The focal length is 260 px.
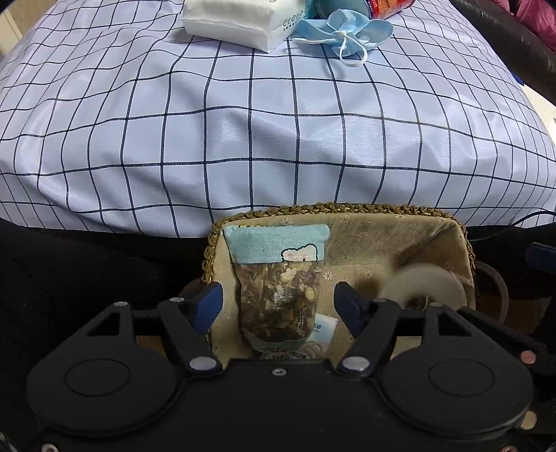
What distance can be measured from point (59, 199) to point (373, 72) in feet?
1.017

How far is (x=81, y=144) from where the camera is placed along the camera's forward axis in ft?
0.537

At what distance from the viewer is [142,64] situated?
6.96 inches

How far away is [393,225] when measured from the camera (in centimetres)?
20.9

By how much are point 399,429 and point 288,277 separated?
0.521 feet

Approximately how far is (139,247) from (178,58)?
0.186 meters

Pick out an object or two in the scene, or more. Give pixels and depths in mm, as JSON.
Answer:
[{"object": "pouch", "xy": [278, 278], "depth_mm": 193}, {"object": "basket", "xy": [382, 210], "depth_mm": 204}]

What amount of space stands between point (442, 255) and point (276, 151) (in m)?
0.188

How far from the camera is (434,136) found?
0.185m

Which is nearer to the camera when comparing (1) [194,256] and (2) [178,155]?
(2) [178,155]

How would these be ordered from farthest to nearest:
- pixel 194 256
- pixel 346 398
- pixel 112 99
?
pixel 194 256 → pixel 112 99 → pixel 346 398

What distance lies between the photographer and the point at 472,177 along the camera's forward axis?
19.8cm

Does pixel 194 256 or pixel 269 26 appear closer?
pixel 269 26

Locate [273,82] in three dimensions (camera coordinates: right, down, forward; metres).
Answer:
(-0.005, -0.117, 0.188)

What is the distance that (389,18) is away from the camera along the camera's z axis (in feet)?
0.817

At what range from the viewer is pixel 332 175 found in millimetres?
193

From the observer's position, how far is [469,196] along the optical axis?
212 mm

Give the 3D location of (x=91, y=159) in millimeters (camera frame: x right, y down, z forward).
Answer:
(-156, -55, 167)
